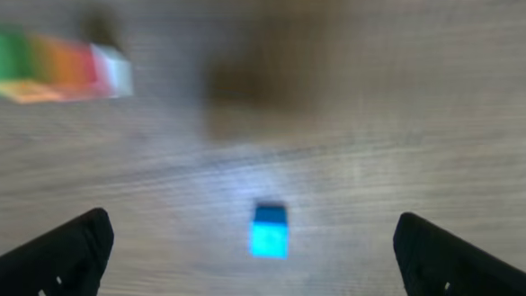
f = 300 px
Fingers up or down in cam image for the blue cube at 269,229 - Down
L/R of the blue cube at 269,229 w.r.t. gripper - Right
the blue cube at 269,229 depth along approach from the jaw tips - 8.4 cm
